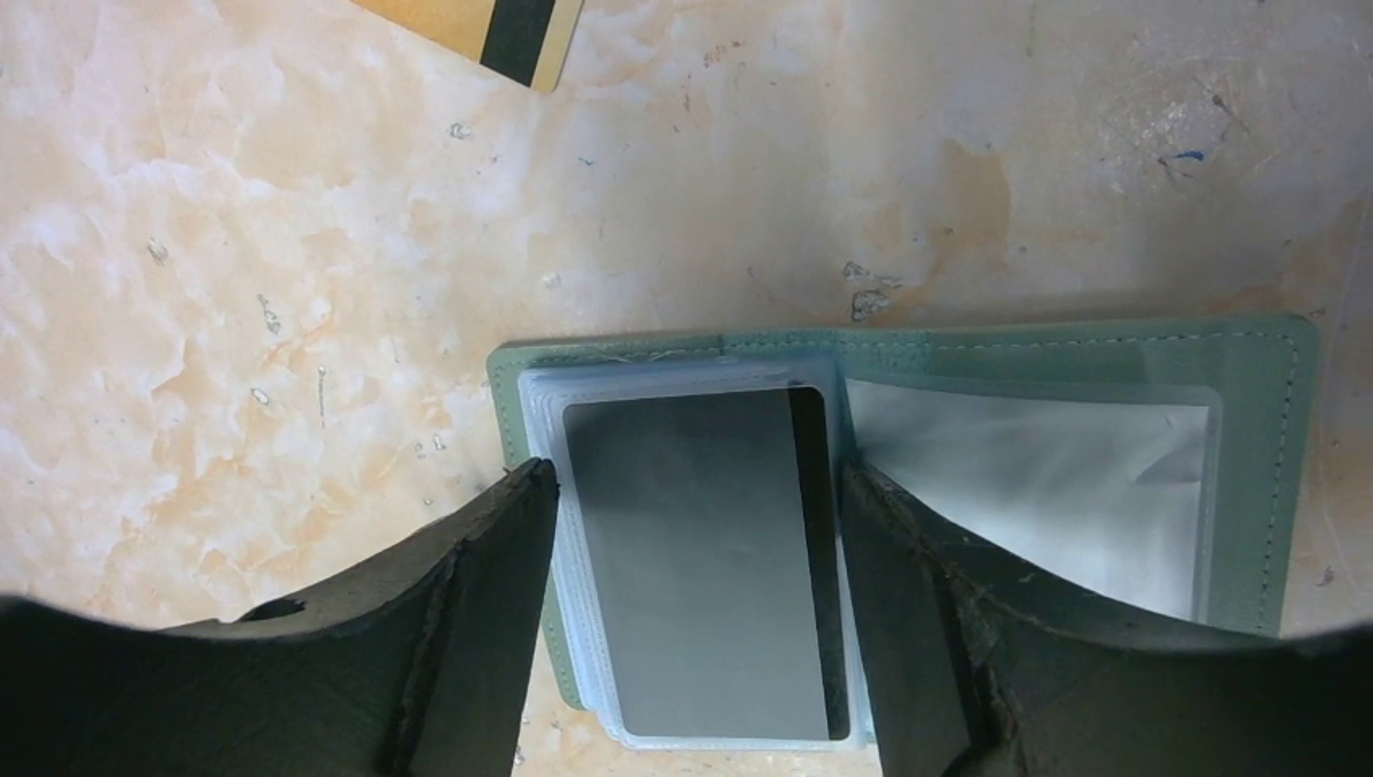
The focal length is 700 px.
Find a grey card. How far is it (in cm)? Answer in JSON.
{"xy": [684, 460], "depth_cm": 14.9}
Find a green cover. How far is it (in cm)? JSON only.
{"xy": [1237, 355], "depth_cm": 12.4}
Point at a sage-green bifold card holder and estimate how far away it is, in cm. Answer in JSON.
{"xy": [1203, 379], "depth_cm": 12.6}
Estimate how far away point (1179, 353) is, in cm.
12.6
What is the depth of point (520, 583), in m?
0.118
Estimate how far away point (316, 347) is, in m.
0.185
